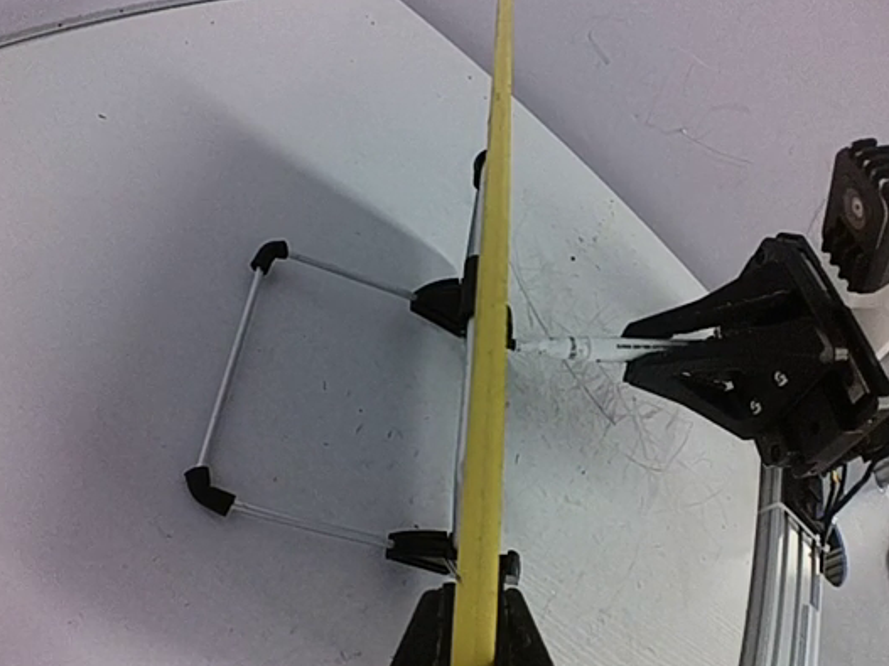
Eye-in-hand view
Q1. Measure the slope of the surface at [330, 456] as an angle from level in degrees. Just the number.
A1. 0

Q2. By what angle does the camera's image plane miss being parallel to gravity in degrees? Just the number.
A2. 43

